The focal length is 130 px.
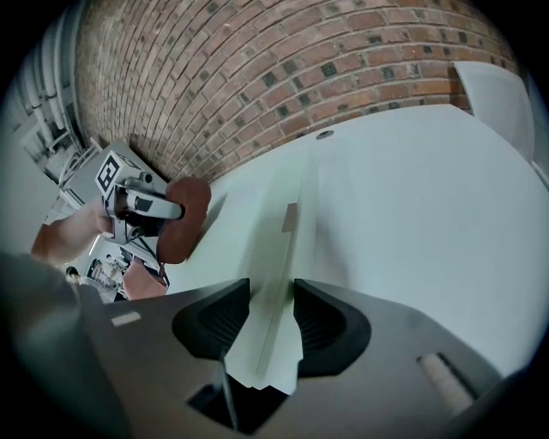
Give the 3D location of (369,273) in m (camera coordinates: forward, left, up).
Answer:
(0.117, -0.103, -0.061)

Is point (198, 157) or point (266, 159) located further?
point (198, 157)

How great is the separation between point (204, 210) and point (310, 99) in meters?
0.46

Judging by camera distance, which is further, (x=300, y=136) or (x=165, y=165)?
(x=165, y=165)

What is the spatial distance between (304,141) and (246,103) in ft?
0.86

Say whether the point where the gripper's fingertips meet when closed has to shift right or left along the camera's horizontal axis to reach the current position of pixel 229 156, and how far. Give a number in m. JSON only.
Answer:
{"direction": "left", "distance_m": 0.222}

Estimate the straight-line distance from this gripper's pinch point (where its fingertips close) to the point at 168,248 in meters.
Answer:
0.18

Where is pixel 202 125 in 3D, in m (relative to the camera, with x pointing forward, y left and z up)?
(0.485, 0.337, 0.425)

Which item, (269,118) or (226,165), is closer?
(269,118)

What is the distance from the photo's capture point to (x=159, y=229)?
0.651 feet

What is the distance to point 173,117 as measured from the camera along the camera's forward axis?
452 mm

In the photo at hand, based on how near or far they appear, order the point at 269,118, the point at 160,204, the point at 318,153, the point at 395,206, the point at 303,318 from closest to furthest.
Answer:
the point at 303,318, the point at 395,206, the point at 160,204, the point at 318,153, the point at 269,118

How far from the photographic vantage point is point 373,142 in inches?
8.71

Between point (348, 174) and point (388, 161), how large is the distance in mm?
78

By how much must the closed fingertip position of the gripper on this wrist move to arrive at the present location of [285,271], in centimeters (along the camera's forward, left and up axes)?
(0.0, -1.6, 0.6)

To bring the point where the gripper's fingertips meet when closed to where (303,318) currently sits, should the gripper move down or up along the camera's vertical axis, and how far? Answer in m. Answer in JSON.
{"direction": "down", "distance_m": 0.021}

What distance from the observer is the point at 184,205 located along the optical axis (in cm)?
18.3

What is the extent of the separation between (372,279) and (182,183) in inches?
11.48

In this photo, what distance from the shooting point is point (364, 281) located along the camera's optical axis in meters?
0.12

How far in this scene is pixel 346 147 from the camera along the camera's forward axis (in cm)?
26.3

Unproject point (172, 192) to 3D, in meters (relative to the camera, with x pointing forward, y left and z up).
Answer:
(0.178, 0.165, 0.040)

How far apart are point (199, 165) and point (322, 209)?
79.7 centimetres

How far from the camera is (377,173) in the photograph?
0.18 meters

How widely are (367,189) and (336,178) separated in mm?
64

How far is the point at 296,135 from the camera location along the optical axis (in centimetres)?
45.1

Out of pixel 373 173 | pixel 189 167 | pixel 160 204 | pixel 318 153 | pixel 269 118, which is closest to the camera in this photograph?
pixel 160 204

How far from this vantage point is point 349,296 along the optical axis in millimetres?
61
